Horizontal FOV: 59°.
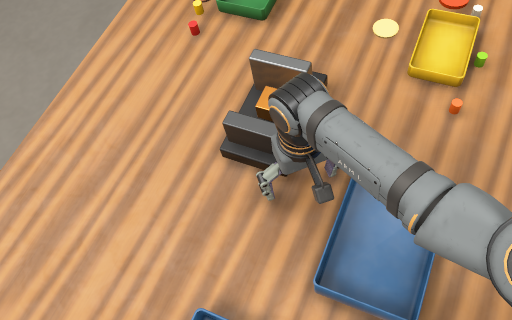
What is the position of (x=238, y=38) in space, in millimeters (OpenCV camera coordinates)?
(-38, -263, 989)

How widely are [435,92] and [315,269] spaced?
40.6 centimetres

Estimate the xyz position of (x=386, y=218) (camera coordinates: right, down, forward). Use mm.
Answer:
(212, 95, 743)

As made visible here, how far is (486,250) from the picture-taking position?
413 mm

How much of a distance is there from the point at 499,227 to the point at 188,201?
0.527m

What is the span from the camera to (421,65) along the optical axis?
884mm

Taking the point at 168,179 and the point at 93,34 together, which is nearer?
the point at 168,179

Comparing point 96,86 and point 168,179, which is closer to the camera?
point 168,179

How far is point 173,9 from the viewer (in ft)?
3.484

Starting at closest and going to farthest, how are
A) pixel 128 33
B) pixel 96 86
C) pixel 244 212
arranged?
1. pixel 244 212
2. pixel 96 86
3. pixel 128 33

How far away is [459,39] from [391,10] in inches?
6.07

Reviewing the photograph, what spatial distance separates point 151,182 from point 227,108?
0.206 meters

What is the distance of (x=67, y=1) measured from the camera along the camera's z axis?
8.182ft

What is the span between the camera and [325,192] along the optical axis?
2.063ft

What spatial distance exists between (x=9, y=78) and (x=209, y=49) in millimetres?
1707

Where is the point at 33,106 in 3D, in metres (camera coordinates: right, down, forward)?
(-1.046, -0.251, 2.149)

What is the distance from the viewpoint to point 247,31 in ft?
3.266

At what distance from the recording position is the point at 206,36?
1.005 metres

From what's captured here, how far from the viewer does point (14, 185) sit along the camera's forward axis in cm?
87.8

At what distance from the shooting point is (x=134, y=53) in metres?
1.009

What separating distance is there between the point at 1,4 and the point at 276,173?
2.514 metres

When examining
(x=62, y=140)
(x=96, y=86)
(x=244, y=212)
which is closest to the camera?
(x=244, y=212)

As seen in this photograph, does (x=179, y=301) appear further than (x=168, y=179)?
No
